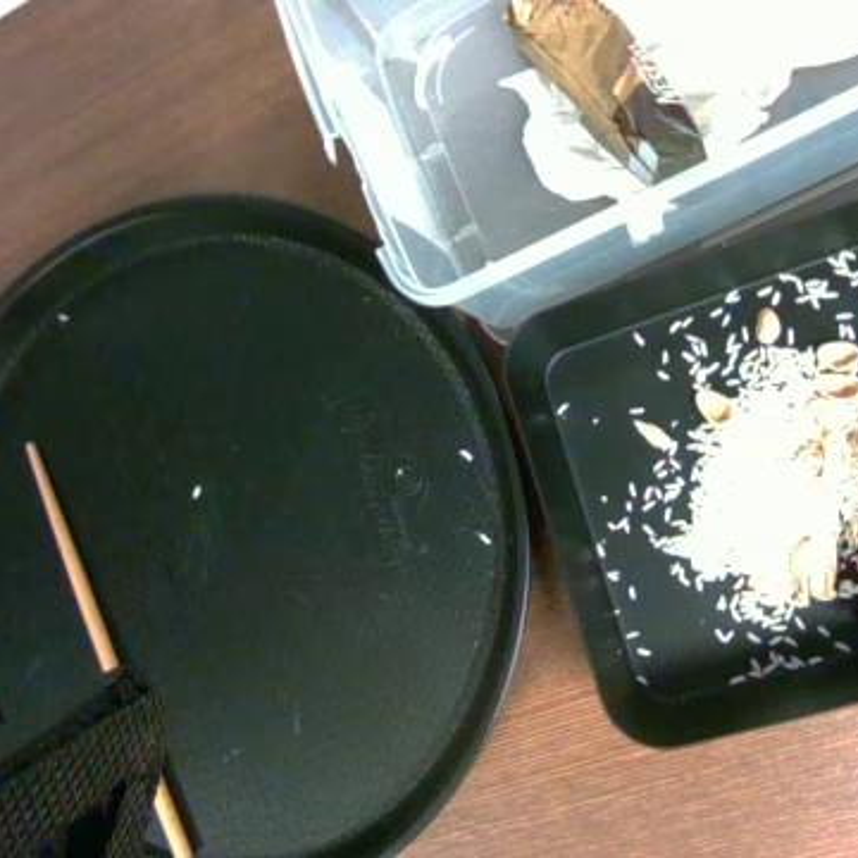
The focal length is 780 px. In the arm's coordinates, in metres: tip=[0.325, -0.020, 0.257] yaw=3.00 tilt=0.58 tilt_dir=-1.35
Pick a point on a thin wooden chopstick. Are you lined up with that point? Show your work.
Thin wooden chopstick: pixel (36, 463)
Spot straight below the gripper: (661, 569)
Error right in the picture ≈ -0.346 m
Error up in the picture ≈ 0.051 m
Picture right, in the arm's axes = (cos(yaw), sin(yaw)) = (cos(3.00), sin(3.00)) = (-0.990, 0.141)
Picture up, in the arm's axes = (-sin(yaw), cos(yaw)) = (-0.141, -0.990)
Move = error right × picture right + error up × picture up = -0.346 × (-0.990, 0.141) + 0.051 × (-0.141, -0.990) = (0.335, -0.099) m
Target = tip + move = (0.325, -0.020) + (0.335, -0.099) = (0.660, -0.119) m
Distance to move = √(0.335² + (-0.099)²) = 0.349 m
Lined up (within 0.02 m)? 0.349 ≥ 0.02, so no
